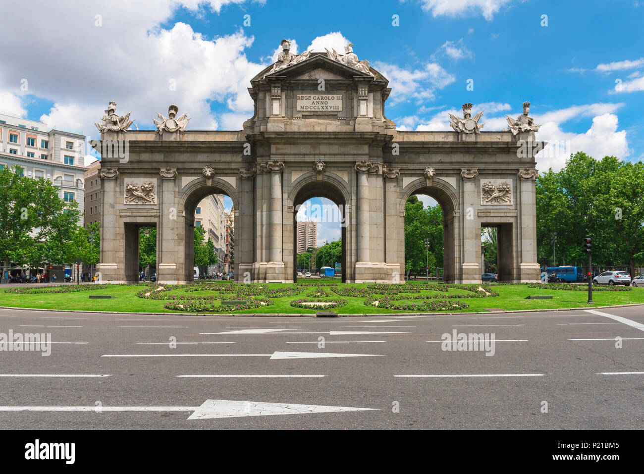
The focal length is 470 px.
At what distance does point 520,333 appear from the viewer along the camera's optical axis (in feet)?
47.2

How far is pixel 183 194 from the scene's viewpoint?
44.0m

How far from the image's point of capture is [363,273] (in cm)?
4016

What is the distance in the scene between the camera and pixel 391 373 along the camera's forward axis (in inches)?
332

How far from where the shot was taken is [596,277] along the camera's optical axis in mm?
57875

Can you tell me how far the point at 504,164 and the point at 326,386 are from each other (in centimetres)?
4143

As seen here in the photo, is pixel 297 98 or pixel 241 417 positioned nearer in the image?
pixel 241 417

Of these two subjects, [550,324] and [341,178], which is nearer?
[550,324]

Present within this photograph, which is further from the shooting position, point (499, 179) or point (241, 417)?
point (499, 179)

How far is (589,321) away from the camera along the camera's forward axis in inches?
710

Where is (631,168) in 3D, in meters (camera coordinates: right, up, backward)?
(45.26, 10.06, -68.19)

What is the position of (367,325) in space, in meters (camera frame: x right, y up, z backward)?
(1.71, -3.31, -17.42)

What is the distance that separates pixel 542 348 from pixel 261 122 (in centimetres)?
3499

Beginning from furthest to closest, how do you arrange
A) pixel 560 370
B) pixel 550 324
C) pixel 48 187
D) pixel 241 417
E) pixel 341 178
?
pixel 48 187
pixel 341 178
pixel 550 324
pixel 560 370
pixel 241 417

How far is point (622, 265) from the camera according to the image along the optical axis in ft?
223

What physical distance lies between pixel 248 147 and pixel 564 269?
54713 mm

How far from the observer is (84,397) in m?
6.68

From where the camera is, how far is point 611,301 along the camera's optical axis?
28094 mm

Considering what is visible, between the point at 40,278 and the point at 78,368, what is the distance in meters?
76.4

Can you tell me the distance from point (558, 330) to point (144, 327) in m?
14.0

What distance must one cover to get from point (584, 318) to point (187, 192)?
34884 millimetres

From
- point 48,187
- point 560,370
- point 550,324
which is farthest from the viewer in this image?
point 48,187
